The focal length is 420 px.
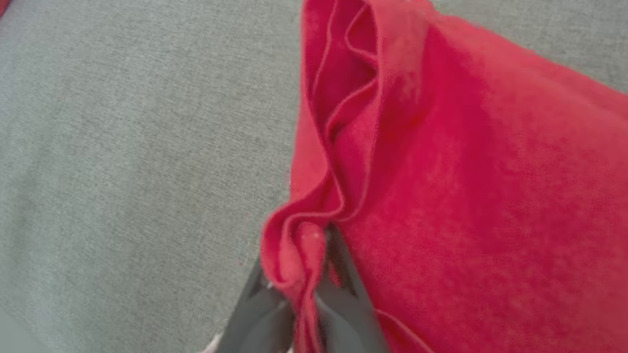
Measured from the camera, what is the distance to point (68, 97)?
272 millimetres

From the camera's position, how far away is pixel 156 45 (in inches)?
9.84

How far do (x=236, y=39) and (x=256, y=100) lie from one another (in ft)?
0.14

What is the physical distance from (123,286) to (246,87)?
118mm

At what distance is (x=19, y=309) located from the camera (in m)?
0.24

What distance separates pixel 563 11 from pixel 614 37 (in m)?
0.02

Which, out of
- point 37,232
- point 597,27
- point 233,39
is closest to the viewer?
point 597,27

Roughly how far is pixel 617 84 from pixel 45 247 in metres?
0.29

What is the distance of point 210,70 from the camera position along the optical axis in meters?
0.23

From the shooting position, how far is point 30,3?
338 mm

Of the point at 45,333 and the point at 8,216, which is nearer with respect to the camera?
the point at 45,333

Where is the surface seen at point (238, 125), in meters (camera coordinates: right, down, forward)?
(-0.036, -0.025, 0.205)

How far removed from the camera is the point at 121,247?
0.21m

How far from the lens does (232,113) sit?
0.21 metres

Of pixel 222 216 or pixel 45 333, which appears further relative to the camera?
pixel 45 333

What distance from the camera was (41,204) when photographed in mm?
255

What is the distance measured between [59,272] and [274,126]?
0.498 ft

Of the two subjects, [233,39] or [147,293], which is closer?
[147,293]

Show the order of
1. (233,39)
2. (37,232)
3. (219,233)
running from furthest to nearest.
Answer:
(37,232) → (233,39) → (219,233)

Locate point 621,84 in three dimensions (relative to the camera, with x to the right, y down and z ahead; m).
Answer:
(0.106, -0.032, 0.144)

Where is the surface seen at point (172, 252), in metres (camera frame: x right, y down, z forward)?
(-0.069, 0.037, 0.199)

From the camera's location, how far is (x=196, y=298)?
0.18 m

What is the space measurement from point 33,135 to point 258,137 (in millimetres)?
178
